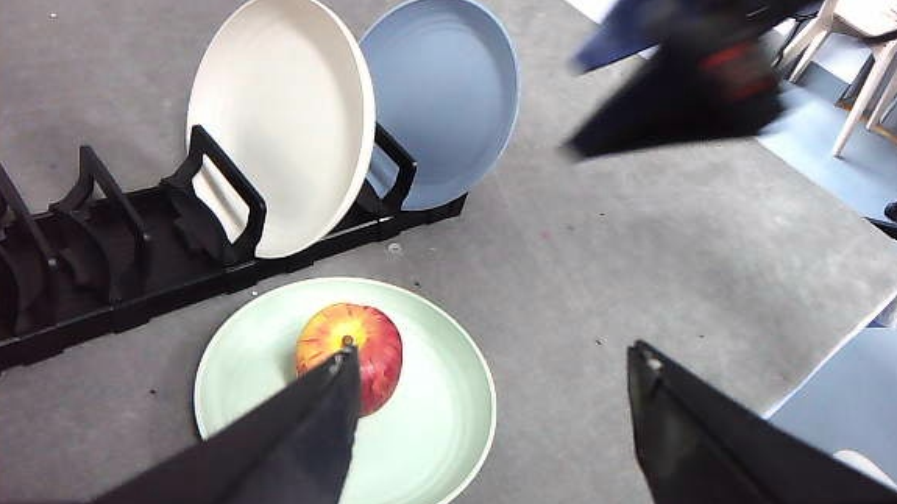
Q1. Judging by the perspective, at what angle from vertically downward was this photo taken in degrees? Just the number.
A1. 47

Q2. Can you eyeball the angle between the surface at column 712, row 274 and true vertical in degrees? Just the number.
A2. 90

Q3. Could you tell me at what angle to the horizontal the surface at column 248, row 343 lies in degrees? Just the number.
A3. 39

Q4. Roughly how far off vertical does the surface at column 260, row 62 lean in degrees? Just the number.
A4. 20

